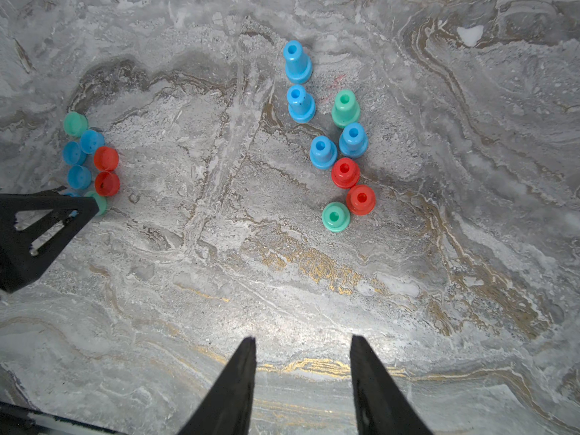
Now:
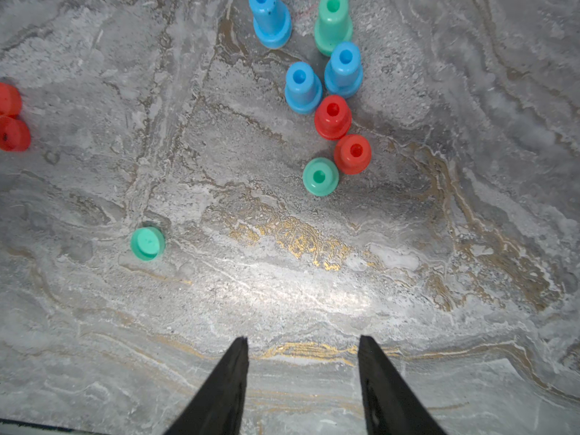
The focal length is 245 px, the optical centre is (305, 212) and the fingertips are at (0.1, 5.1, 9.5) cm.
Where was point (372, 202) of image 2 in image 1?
[378, 237]
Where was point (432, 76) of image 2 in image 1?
[422, 142]
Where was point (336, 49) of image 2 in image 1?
[347, 127]
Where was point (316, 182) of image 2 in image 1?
[332, 220]
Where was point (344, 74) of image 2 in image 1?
[353, 144]
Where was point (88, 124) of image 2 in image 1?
[163, 174]
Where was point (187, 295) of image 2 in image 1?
[225, 311]
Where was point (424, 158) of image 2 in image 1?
[419, 203]
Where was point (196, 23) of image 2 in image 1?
[247, 106]
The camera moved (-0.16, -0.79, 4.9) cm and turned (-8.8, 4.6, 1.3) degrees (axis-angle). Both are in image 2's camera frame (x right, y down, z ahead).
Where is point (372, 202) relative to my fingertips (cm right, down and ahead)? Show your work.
Match in image 1: (378, 237)
Lens distortion: small
With the camera's turn undone = (378, 237) rotated by (8.8, -4.6, -1.3) degrees = (357, 198)
Parallax in x = 357 - 372 = -15 px
Pixels from centre = 357 - 305 = 52 px
Depth = (focal length · move right - pixels from centre · move ahead) / parallax = (245 · (-0.16) - 52 · 4.9) / (-15) = (-39.2 - 254.8) / (-15) = -294 / (-15) = 19.6 cm
Right of the camera = (x - centre x) · depth / focal length = (372 - 305) · 19.6 / 245 = 5.4 cm
Down from the camera = (y - centre y) · depth / focal length = (202 - 212) · 19.6 / 245 = -0.8 cm
Offset = (right, down, depth) - fingertips = (5.4, -0.8, 19.6) - (0.1, 5.1, 9.5) = (5.3, -5.9, 10.1) cm
Would closing now pinch that exact spot? no
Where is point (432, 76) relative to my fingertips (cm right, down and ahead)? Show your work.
Match in image 1: (422, 142)
Lens distortion: small
With the camera's turn undone = (422, 142) rotated by (8.8, -4.6, -1.3) degrees = (403, 100)
Parallax in x = 403 - 432 = -29 px
Pixels from centre = 403 - 305 = 98 px
Depth = (focal length · move right - pixels from centre · move ahead) / parallax = (245 · (-0.16) - 98 · 4.9) / (-29) = (-39.2 - 480.2) / (-29) = -519.4 / (-29) = 17.9 cm
Right of the camera ≈ 9.3 cm
Down from the camera ≈ -9.2 cm
Offset = (right, down, depth) - fingertips = (9.3, -9.2, 17.9) - (0.1, 5.1, 9.5) = (9.2, -14.3, 8.4) cm
Would closing now pinch that exact spot? no
